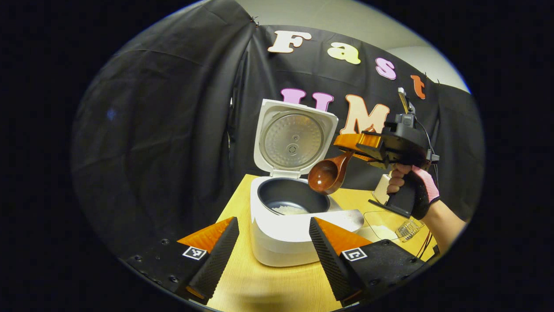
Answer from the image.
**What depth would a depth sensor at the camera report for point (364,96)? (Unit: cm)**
64.8 centimeters.

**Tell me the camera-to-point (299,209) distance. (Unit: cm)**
42.6 centimeters.

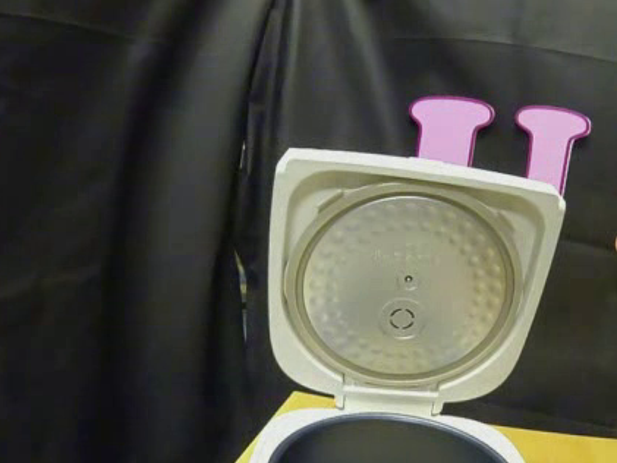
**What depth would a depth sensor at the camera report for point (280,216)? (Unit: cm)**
35.2 centimeters.

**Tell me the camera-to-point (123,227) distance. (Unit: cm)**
65.8 centimeters.

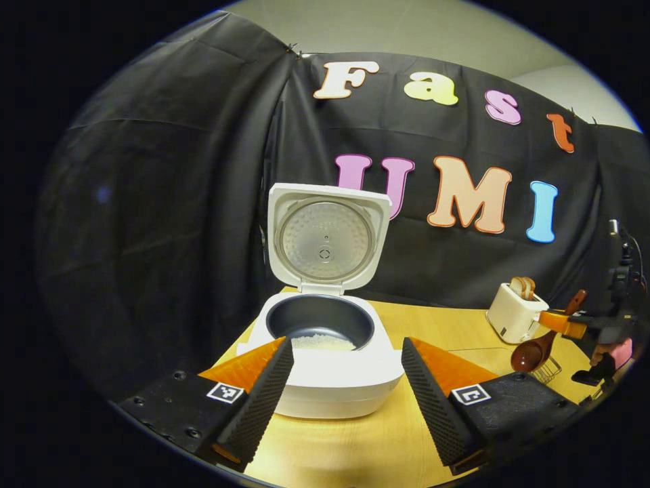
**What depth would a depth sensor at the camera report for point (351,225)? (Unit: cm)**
39.4 centimeters.

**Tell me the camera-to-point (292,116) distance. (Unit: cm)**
73.5 centimeters.

